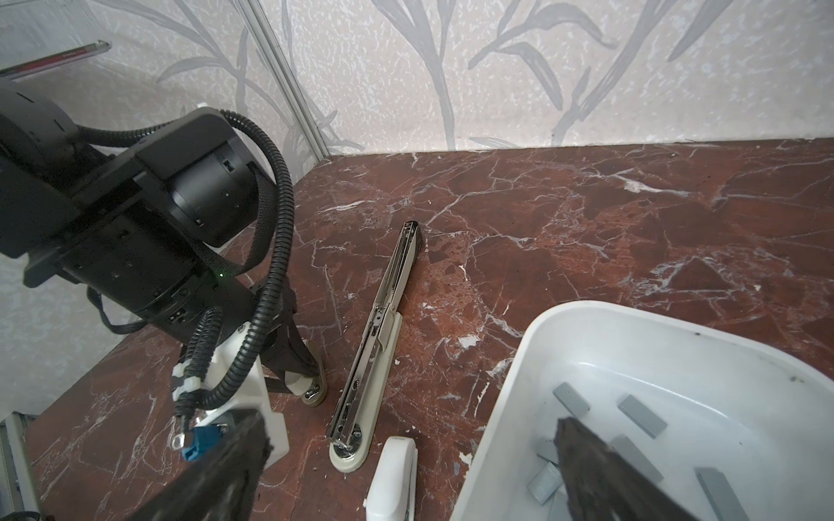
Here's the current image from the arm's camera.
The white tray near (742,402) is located 24.0 centimeters from the end effector's fingertips.
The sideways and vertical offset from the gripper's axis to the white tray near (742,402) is 21.9 centimeters right and 7.3 centimeters down.
